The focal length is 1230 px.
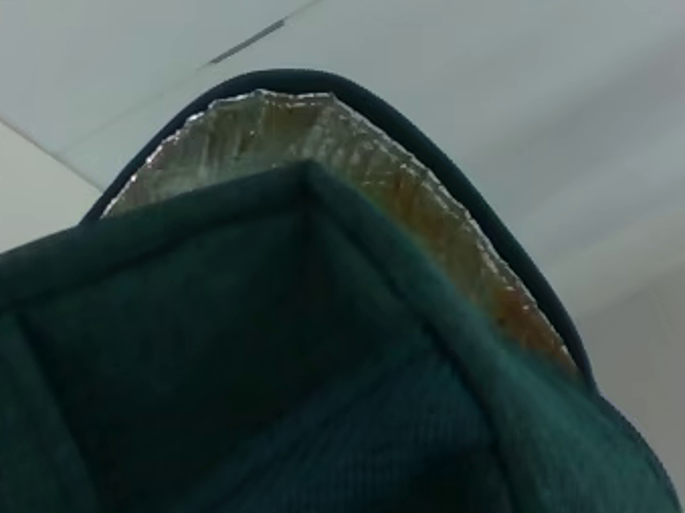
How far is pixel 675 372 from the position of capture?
1.672 m

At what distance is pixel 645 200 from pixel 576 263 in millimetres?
134

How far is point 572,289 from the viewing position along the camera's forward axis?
1482 mm

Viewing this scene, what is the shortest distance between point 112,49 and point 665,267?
116.7cm

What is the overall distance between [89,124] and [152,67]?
4.9 centimetres

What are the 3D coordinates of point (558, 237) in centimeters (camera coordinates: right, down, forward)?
(21.3, -1.9, 124.3)

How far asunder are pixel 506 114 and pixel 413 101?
11.2cm

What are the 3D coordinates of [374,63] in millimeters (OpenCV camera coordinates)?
(19, -113, 722)

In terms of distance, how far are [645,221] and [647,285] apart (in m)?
0.370

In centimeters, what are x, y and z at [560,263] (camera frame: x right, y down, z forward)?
(23.3, 0.8, 134.6)

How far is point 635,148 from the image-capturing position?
1091 millimetres

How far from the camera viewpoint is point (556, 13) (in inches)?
30.47

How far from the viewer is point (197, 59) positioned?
0.629m

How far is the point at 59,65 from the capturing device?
22.72 inches

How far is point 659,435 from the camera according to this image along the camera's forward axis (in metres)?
1.659

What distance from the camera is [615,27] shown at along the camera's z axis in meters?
0.834

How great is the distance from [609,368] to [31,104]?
1.222m

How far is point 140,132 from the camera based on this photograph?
668 millimetres
